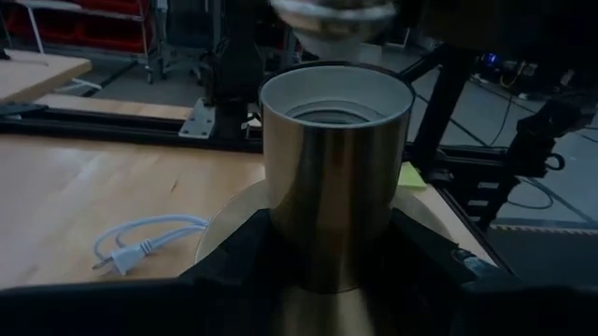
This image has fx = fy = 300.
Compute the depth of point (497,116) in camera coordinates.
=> 3.557m
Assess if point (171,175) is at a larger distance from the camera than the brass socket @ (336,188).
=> yes
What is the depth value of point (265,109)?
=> 0.072m
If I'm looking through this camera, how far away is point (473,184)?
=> 0.597m
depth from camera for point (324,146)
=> 0.066m
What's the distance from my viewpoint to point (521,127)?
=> 0.590m
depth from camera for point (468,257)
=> 0.070m
